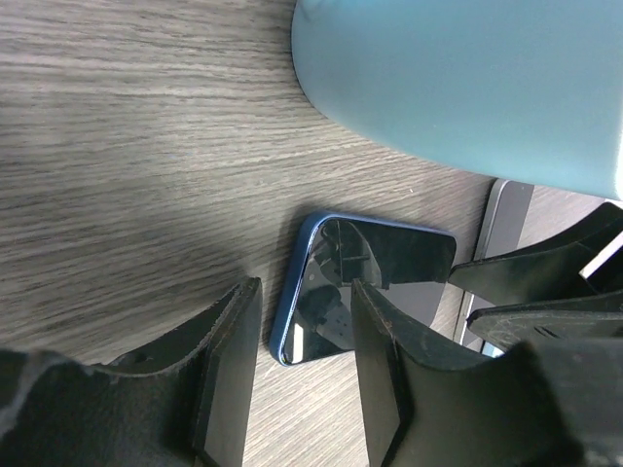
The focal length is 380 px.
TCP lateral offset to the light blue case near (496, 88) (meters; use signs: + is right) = 0.044
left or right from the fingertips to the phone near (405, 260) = right
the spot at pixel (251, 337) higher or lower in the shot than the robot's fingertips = lower
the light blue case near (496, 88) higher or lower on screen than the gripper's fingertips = higher
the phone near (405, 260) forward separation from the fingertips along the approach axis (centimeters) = 4.4
